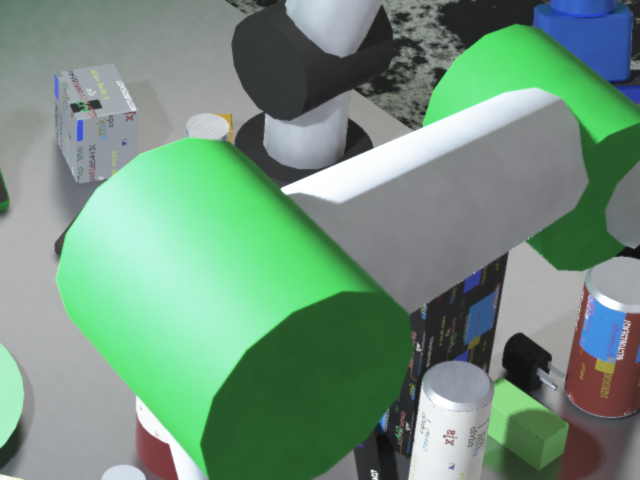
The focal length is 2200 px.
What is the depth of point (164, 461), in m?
1.68
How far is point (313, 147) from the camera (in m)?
1.93
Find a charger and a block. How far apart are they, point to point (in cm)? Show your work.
Charger: pixel (529, 362), depth: about 178.2 cm
Block: pixel (526, 425), depth: about 172.1 cm
Offset across the image: about 4.7 cm
Depth offset = 178.2 - 172.1 = 6.1 cm
Distance = sqrt(offset across the image^2 + depth offset^2) = sqrt(4.7^2 + 6.1^2) = 7.7 cm
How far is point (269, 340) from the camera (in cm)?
86.5
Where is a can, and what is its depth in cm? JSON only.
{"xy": [607, 341], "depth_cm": 172.6}
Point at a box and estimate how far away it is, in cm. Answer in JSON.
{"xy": [95, 121], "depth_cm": 192.5}
